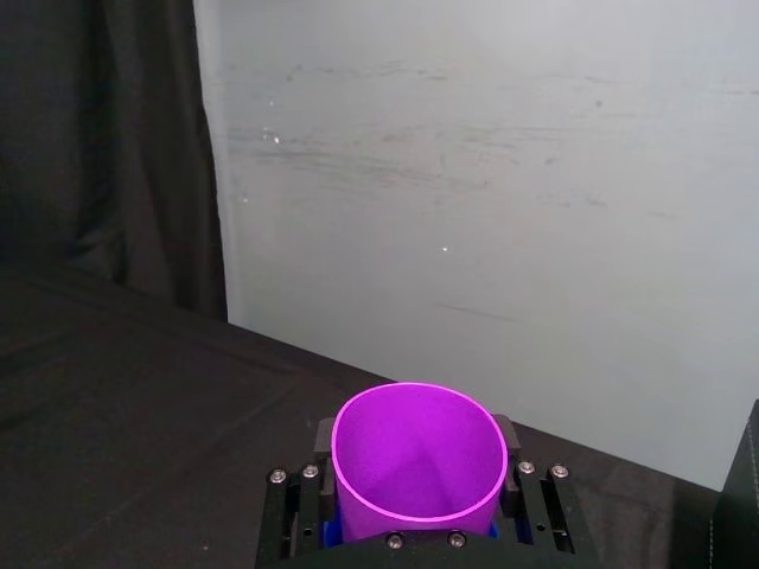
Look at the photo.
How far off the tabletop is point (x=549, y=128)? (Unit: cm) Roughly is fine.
22 centimeters
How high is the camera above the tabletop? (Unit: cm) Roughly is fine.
23 centimeters
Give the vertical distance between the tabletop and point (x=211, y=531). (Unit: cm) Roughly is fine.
0 centimeters
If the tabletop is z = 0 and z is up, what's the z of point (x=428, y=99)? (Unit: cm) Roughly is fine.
25 centimeters
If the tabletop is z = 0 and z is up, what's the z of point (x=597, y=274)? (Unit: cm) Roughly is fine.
5 centimeters
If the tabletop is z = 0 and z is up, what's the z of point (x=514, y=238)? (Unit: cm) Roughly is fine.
8 centimeters
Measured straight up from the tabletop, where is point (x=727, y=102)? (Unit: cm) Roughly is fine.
25 centimeters
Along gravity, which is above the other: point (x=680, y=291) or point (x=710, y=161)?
point (x=710, y=161)
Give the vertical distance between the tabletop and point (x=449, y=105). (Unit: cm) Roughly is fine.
24 centimeters
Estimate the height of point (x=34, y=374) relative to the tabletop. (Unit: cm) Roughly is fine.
0 centimeters
